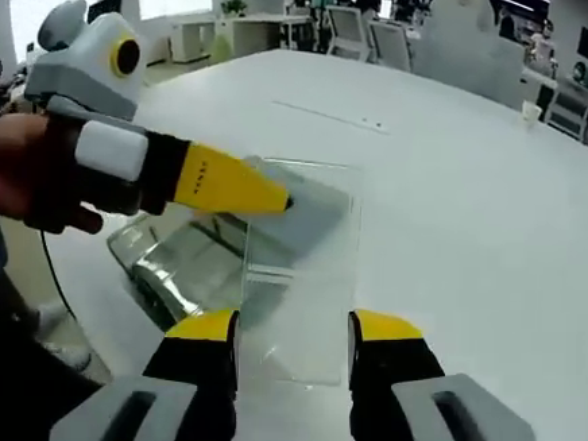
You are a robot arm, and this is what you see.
Depth-wise, the divider seen at column 300, row 269 or the guide fixture seen at column 175, row 259: which comes first? Answer: divider
Quick one: depth of point column 354, row 92 (cm)? Roughly is fine. Answer: 72
How far off is point column 275, row 62 from the divider seen at column 300, row 269 (cm)? Roughly is fine. Answer: 107
Compute the depth of point column 142, row 302 in camera coordinates. Answer in cm. Roughly is fine. Answer: 25
Who's closer to the camera, point column 101, row 238 or point column 165, row 57? Answer: point column 101, row 238
What's the depth to point column 424, row 126 (cm)? Roughly is fine. Answer: 57
What is the distance between the camera and point column 256, row 207 (cm)? Roughly is fine. Answer: 12
What depth does the camera see point column 275, row 62 at (cm)? Roughly is fine. Answer: 99
